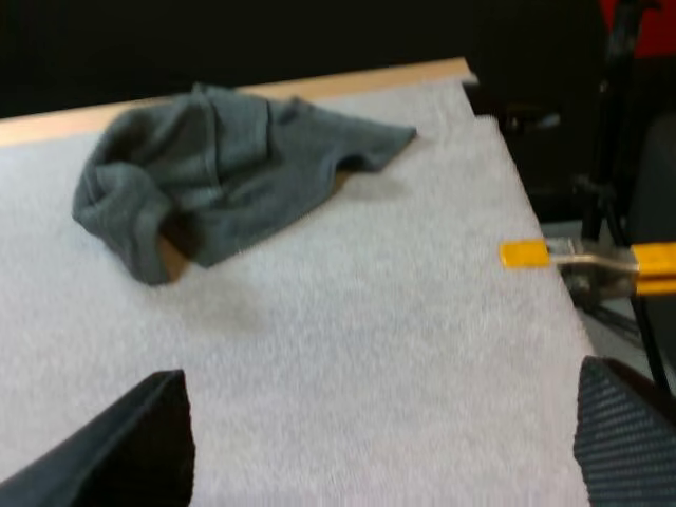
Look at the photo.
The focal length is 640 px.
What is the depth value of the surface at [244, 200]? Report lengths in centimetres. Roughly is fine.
around 57 cm

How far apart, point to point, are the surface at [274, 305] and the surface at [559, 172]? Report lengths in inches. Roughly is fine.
around 40 in

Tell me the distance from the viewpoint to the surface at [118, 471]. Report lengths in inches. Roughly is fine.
around 3 in

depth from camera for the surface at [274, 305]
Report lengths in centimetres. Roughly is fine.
around 48 cm

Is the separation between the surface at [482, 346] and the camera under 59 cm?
yes

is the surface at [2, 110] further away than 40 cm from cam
yes

